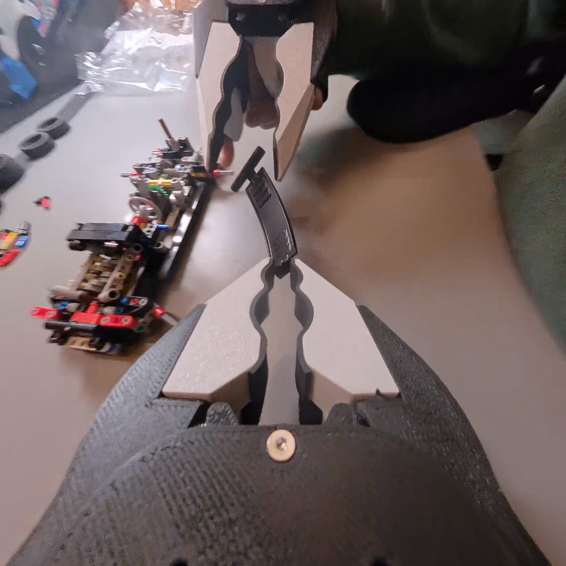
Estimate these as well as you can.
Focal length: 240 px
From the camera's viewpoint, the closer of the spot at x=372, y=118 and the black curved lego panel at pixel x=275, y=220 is the black curved lego panel at pixel x=275, y=220.
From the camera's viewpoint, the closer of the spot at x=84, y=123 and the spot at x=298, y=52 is the spot at x=298, y=52.
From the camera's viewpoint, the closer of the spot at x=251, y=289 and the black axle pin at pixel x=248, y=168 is the spot at x=251, y=289.
